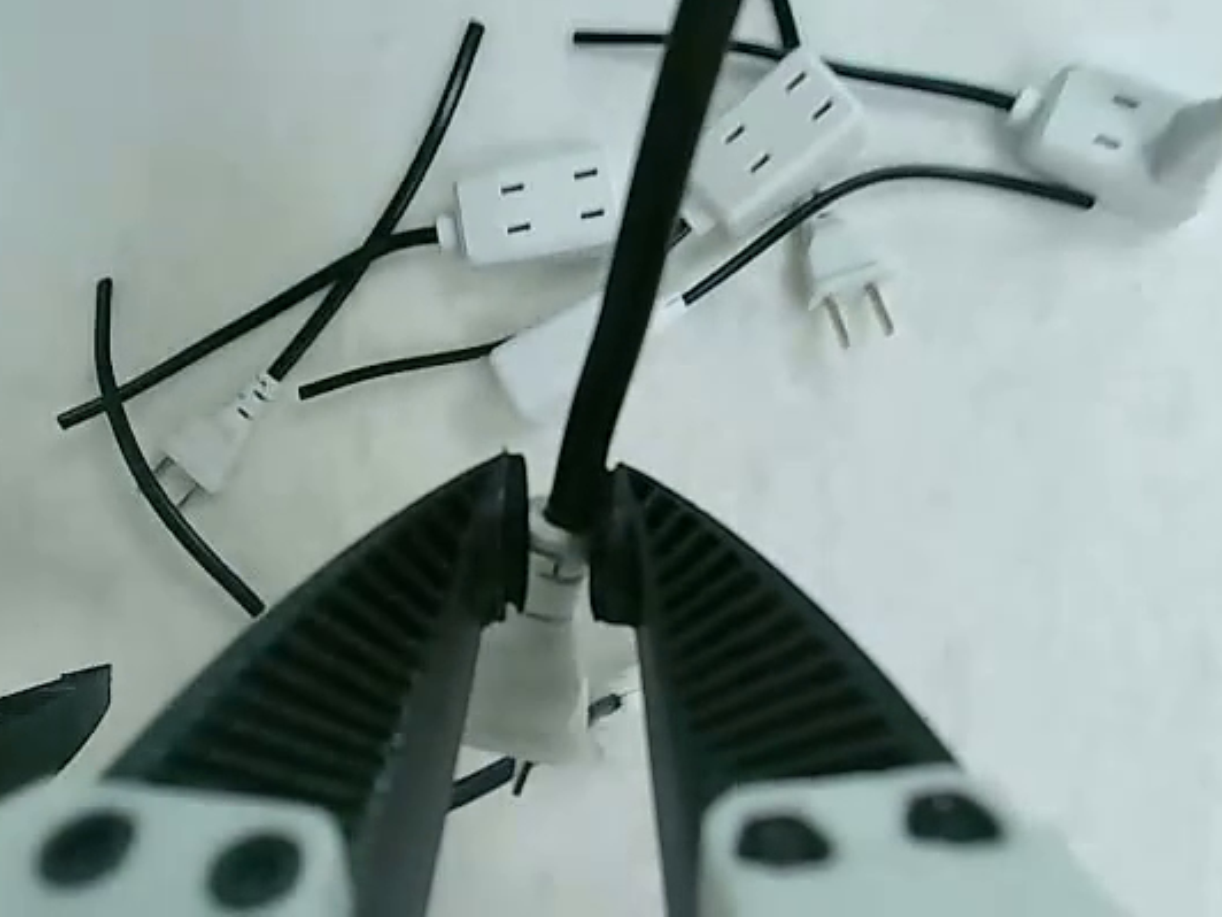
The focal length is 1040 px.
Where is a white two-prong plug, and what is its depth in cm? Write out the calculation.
Pixel: (200, 458)
Endpoints: (199, 416), (239, 456)
Size in pixels = sqrt((239 - 199)^2 + (456 - 416)^2) = 57 px
Actual size: about 1.8 cm
Depth = focal length * actual size / size in pixels = 1040 * 1.8 / 57 = 32.8 cm
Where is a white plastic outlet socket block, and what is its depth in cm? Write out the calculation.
Pixel: (552, 205)
Endpoints: (524, 161), (535, 257)
Size in pixels = sqrt((535 - 524)^2 + (257 - 161)^2) = 97 px
Actual size: about 2.8 cm
Depth = focal length * actual size / size in pixels = 1040 * 2.8 / 97 = 30.0 cm
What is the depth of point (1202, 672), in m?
0.28
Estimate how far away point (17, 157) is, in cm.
36.1
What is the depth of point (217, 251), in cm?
34.4
